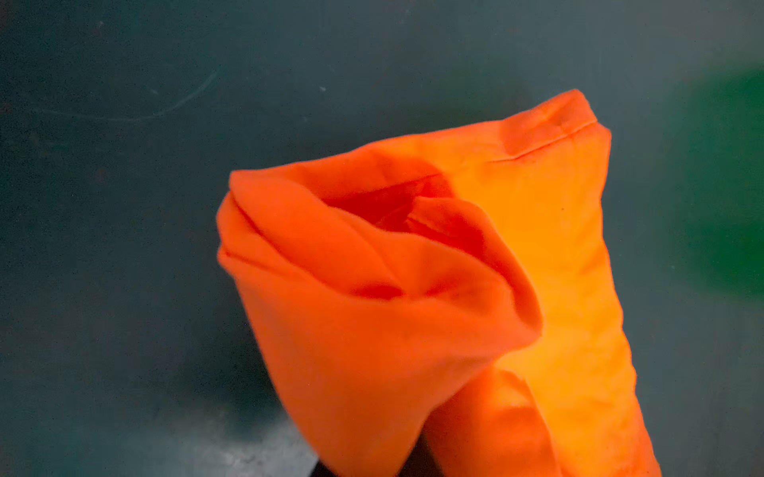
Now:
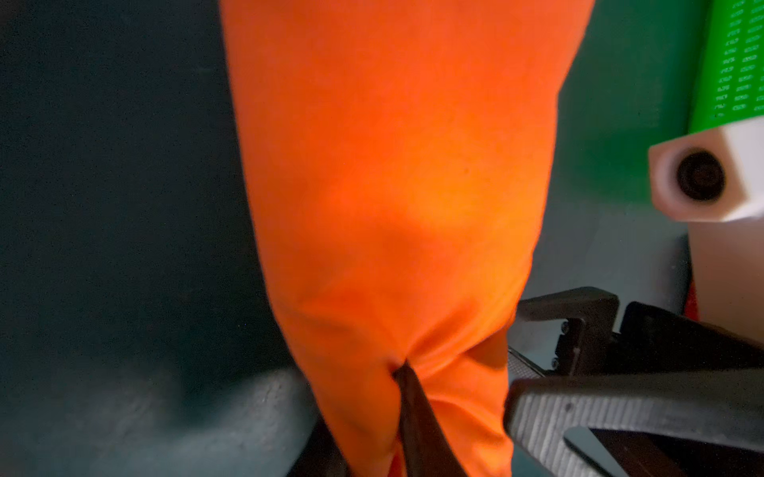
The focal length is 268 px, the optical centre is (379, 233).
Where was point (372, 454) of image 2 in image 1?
moved
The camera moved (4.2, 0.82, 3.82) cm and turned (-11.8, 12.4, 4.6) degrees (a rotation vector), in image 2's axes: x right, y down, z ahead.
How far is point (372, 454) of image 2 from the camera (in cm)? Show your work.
In image 1: it moved, so can't triangulate
Estimated depth ≈ 6.6 cm
